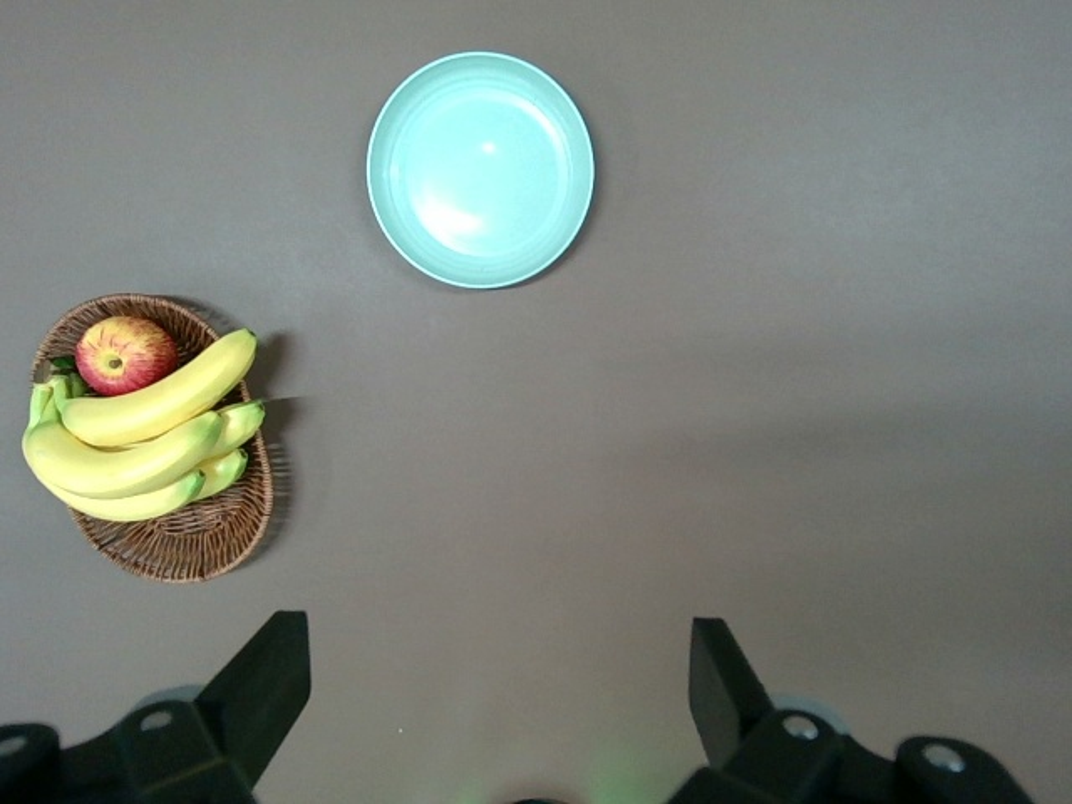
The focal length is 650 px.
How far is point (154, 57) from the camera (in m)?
0.573
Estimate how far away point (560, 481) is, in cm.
63.7
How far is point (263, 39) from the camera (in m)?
0.569
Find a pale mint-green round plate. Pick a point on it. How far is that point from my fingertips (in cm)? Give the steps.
Where the fingertips would meet: at (500, 654), depth ≈ 16.4 cm
Pale mint-green round plate: at (481, 163), depth ≈ 58.1 cm
Forward = object depth − fingertip depth = 58.1 − 16.4 = 41.7 cm
Right of the fingertips ≈ -4.3 cm
Down from the fingertips ≈ -28.3 cm
Distance = √(forward² + right² + down²) = √(41.7² + (-4.3)² + (-28.3)²) = 50.6 cm
